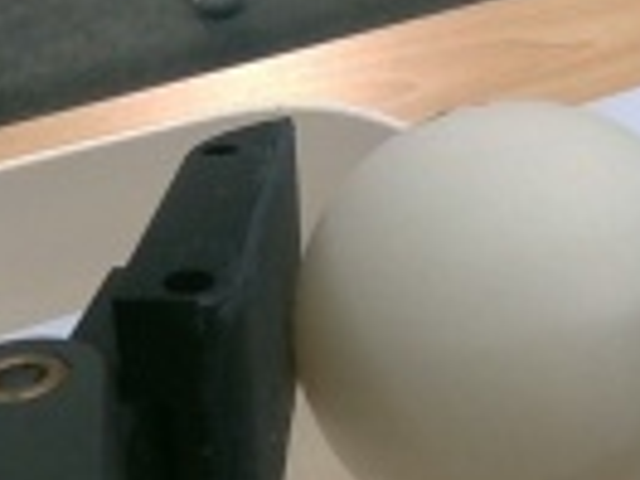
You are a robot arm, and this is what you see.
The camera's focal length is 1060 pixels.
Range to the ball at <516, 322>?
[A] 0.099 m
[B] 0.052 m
[A] 0.099 m
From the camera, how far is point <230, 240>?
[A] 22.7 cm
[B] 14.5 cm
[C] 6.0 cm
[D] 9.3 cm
[D] 9.3 cm
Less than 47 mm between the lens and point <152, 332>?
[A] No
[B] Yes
[A] No
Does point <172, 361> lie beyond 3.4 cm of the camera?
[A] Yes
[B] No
[A] Yes
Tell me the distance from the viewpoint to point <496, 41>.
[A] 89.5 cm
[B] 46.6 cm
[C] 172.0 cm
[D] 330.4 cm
[B] 46.6 cm
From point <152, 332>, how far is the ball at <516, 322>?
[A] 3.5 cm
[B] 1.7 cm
[A] 3.5 cm
